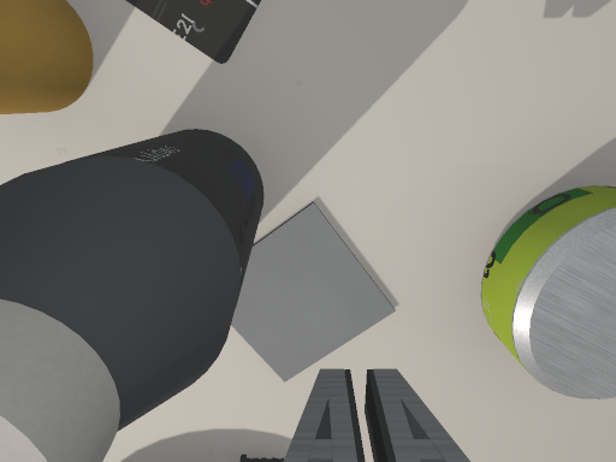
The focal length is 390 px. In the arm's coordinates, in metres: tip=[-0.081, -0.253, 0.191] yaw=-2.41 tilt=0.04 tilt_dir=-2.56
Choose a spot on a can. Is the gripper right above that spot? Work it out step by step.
Can: at (558, 291)
Spot straight below the gripper: (322, 234)
Offset right in the image ≈ 0.083 m
Offset up in the image ≈ -0.013 m
Image right, in the arm's axes = (cos(yaw), sin(yaw)) = (cos(-2.41), sin(-2.41)) = (-0.744, -0.668)
Image up, in the arm's axes = (-sin(yaw), cos(yaw)) = (0.668, -0.744)
Move = offset right × image right + offset up × image up = 0.083 × (-0.744, -0.668) + (-0.013) × (0.668, -0.744) = (-0.070, -0.046) m
New position = tip + move = (-0.081, -0.253) + (-0.070, -0.046) = (-0.151, -0.299) m
Distance to move = √((-0.070)² + (-0.046)²) = 0.084 m
Lined up (within 0.02 m)? 0.084 ≥ 0.02, so no
